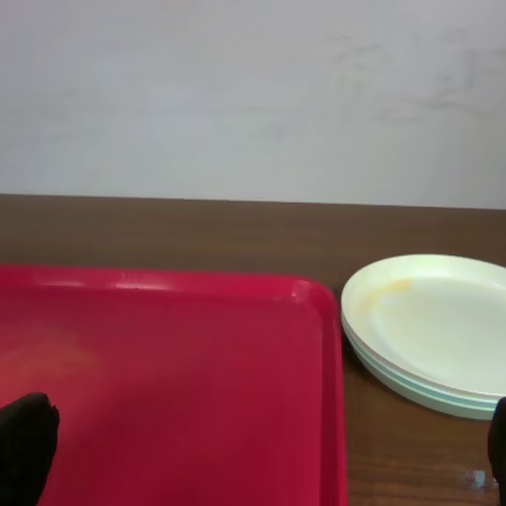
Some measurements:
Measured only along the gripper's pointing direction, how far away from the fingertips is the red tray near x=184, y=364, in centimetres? 21.1cm in the pointing direction.
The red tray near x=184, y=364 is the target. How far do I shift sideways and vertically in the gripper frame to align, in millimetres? It's 67mm to the left and 154mm down.
